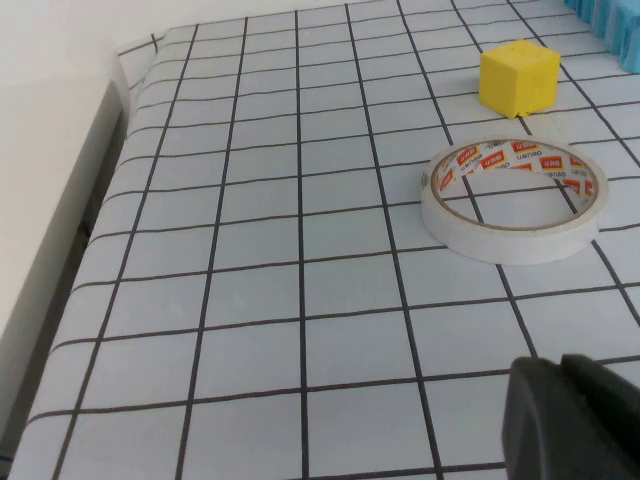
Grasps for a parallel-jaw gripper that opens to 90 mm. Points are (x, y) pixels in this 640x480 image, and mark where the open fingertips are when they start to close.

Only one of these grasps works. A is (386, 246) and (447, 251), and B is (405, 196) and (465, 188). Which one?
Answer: B

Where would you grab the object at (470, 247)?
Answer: [[403, 194], [458, 198]]

